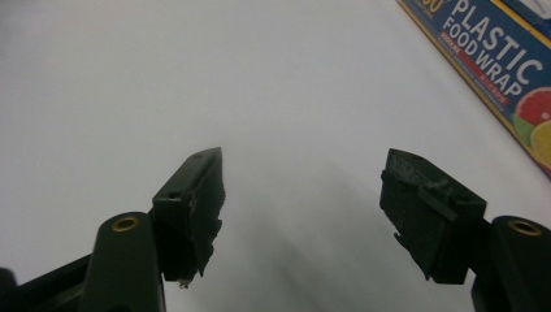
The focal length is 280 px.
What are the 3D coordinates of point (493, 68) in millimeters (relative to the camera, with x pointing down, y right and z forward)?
(-59, 148, 190)

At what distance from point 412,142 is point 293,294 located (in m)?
0.12

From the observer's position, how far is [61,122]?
0.19 m

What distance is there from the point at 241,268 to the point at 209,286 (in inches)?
0.66

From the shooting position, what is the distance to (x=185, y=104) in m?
0.20

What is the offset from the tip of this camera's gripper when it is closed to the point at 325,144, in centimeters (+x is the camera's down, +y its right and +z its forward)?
(-1.4, 2.4, 7.2)

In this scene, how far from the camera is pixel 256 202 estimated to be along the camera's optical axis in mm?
161

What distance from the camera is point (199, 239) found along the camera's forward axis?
7.6cm

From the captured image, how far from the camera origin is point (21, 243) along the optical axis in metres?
0.15

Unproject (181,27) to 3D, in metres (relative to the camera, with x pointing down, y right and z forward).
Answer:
(-0.117, -0.086, 0.258)

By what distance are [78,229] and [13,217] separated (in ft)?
0.13

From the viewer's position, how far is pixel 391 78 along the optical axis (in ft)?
0.73

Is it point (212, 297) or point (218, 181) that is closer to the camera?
point (218, 181)

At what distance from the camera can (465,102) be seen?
20.8 centimetres

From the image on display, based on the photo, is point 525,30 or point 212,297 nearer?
point 212,297

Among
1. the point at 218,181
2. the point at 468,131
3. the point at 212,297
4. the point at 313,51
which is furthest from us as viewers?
the point at 313,51

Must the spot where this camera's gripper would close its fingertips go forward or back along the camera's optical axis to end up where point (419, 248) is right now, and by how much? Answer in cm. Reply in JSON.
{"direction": "back", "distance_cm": 3.5}

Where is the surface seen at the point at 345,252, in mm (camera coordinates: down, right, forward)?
(50, 36, 146)

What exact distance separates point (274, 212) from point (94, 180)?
110mm

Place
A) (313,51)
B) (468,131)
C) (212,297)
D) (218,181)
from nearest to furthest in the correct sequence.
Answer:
(218,181) < (212,297) < (468,131) < (313,51)

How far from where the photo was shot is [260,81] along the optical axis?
0.717 feet

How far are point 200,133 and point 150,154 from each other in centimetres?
3.4

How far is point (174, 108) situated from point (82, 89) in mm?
76

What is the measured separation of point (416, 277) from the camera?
139mm

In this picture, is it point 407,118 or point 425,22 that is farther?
point 425,22

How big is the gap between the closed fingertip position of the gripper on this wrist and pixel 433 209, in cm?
5.2

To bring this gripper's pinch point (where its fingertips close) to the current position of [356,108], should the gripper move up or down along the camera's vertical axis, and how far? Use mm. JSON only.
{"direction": "up", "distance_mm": 40}
